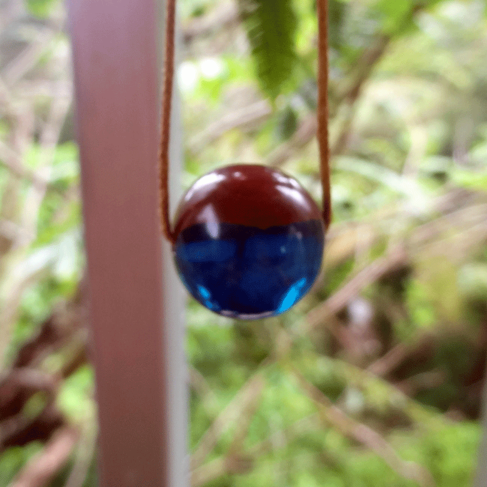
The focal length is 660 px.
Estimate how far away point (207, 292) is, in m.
0.086
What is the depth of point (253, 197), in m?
0.084
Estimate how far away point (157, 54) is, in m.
0.123
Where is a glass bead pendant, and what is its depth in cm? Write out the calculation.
Pixel: (248, 241)
Edge pixels: (232, 165), (263, 317)
Size in the image = √((263 − 232)² + (317 − 165)²) = 155 px
Physical size ≈ 2.0 cm
Distance from the camera = focal length × physical size ÷ size in the image = 660 × 2.0 ÷ 155 = 8.5 cm
